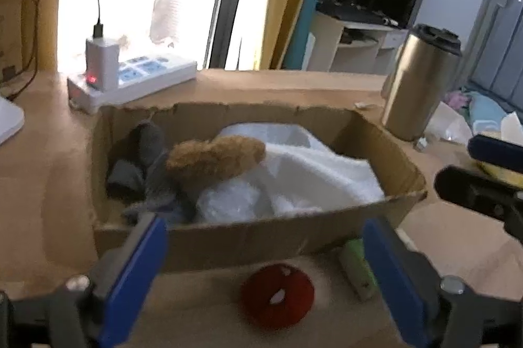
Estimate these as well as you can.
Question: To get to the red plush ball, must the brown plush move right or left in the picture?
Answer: Right

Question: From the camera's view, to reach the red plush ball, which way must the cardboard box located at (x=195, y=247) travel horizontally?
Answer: Right

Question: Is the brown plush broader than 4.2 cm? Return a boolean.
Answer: False

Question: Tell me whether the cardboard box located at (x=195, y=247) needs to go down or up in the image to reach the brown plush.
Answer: Up

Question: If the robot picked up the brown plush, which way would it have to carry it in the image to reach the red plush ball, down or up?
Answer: Down

